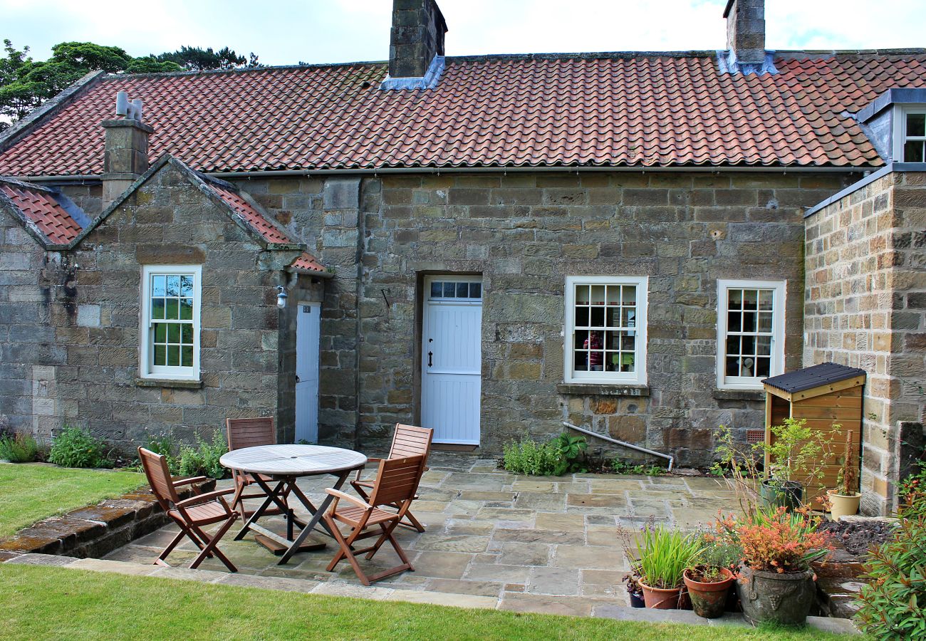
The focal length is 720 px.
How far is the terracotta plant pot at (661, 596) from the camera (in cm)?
499.2
